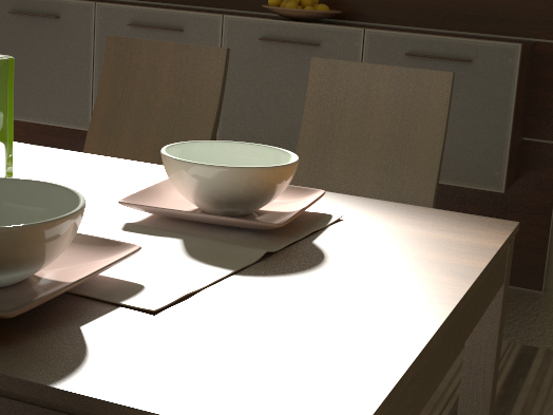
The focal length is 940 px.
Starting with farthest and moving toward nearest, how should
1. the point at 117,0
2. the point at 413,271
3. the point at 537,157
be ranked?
the point at 117,0, the point at 537,157, the point at 413,271

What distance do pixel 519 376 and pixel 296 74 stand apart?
1.50 m

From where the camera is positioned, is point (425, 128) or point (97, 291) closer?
point (97, 291)

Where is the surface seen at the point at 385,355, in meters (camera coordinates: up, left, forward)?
(-0.17, -0.12, 1.06)

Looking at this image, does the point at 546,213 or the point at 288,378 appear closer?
the point at 288,378

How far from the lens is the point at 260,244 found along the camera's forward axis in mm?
1454

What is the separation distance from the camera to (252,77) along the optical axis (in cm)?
385

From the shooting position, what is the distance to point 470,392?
176 cm

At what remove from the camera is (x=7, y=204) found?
51.0 inches

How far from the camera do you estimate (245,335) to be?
3.60ft

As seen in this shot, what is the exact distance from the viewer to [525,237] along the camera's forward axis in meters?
3.86

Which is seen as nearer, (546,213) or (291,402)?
(291,402)

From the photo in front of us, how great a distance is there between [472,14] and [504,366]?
58.8 inches

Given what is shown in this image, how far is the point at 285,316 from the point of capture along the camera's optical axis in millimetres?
1167

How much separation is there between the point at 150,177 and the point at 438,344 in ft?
2.79

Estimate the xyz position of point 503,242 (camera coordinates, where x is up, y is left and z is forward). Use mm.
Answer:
(-60, -387, 1576)

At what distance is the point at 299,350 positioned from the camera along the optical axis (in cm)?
106

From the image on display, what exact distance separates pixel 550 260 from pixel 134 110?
2.14m

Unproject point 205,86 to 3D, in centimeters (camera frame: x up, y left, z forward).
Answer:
(31, 18, 238)

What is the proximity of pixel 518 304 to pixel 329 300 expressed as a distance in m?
2.65

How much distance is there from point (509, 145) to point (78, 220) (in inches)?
101

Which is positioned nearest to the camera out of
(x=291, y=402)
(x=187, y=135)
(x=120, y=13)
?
(x=291, y=402)

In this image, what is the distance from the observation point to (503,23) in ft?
12.2
